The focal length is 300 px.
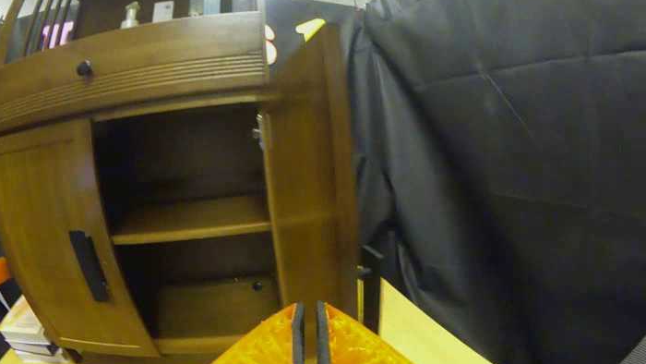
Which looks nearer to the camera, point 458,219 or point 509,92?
point 509,92

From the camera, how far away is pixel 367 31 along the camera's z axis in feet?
3.803

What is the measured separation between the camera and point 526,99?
23.30 inches

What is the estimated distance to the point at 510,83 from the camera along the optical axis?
0.621 meters

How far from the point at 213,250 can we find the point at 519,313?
96.7cm

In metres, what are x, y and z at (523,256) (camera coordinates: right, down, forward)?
(0.574, 0.238, 0.674)

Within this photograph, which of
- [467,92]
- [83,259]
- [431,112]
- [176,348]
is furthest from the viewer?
[431,112]

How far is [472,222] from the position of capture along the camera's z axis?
87.6 centimetres

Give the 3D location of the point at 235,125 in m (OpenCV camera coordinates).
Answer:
(-0.225, -0.167, 0.729)

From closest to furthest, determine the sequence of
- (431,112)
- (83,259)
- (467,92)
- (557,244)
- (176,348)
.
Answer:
(83,259), (176,348), (557,244), (467,92), (431,112)

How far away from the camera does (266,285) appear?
2.482ft

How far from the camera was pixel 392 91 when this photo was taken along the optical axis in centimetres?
113.9

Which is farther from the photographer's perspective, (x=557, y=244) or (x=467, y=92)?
(x=467, y=92)

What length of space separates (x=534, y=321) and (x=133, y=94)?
45.25 inches

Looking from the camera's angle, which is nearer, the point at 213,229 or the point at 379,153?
the point at 213,229

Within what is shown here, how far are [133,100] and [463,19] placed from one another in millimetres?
892

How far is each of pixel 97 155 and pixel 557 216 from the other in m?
0.976

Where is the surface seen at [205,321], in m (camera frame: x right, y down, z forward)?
(-0.274, 0.374, 0.587)

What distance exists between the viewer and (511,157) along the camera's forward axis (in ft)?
2.215

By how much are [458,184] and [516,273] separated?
0.383 meters

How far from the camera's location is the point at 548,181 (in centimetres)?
58.1

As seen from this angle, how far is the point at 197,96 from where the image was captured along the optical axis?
0.381 m

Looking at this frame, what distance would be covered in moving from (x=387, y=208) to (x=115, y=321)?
1054mm
